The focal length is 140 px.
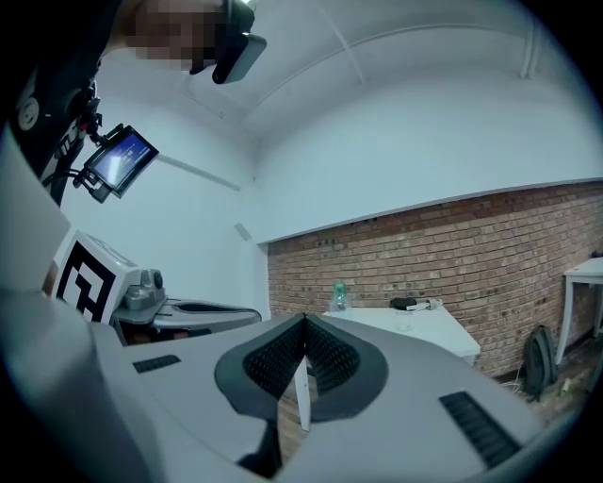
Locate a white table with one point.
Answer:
[430, 330]

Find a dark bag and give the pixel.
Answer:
(539,350)

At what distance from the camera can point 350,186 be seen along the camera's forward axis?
975mm

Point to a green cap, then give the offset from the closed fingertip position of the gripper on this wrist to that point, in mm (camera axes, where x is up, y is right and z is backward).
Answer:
(339, 287), offset (-155, 185, -565)

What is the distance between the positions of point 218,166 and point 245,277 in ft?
4.331

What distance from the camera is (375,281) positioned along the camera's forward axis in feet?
3.085

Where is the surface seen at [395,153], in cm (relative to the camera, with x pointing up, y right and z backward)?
(63.8, 64.2, -79.5)

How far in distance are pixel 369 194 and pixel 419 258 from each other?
0.540m

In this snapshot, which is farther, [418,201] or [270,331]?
[418,201]

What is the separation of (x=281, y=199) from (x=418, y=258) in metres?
1.267

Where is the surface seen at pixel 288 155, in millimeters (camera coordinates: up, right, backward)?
(975, -157, -1402)

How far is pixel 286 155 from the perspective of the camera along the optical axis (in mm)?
1417

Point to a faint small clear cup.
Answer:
(404, 321)

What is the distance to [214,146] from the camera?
4.394ft

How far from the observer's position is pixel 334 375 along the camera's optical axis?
6.4cm

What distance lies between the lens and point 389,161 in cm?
81.8

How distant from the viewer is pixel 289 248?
1445 millimetres

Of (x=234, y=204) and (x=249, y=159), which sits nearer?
(x=234, y=204)

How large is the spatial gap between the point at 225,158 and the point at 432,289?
2357 millimetres

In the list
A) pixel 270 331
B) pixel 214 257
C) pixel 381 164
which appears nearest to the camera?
pixel 270 331

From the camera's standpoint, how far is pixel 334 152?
1081 millimetres
